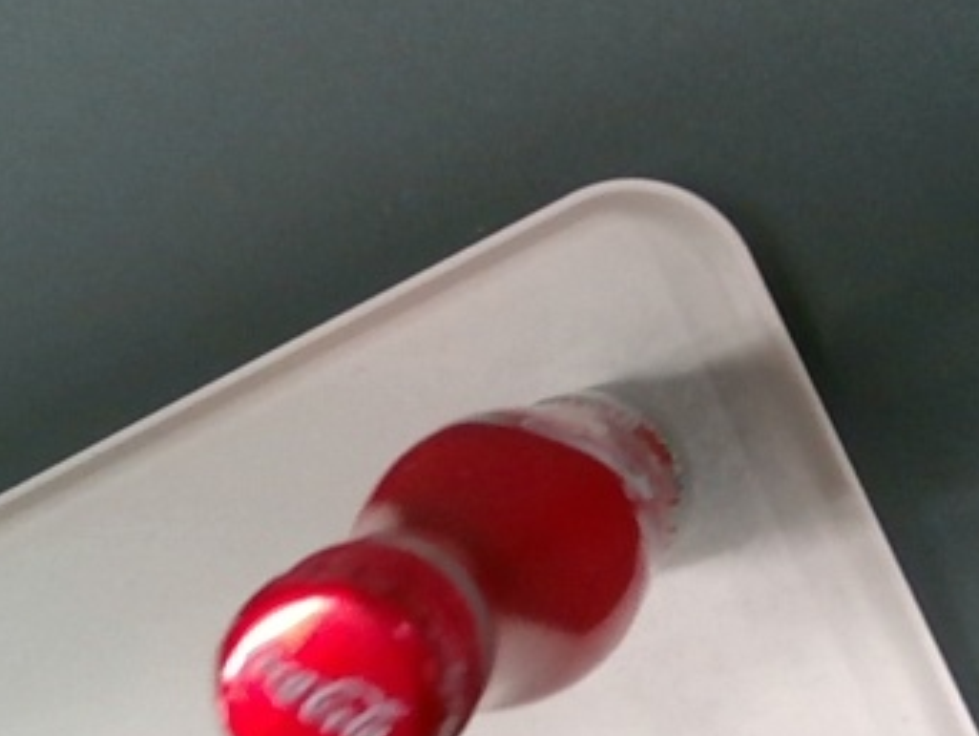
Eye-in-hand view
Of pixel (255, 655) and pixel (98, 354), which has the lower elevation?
pixel (98, 354)

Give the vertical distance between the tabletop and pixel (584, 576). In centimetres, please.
11.6

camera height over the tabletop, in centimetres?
29.3

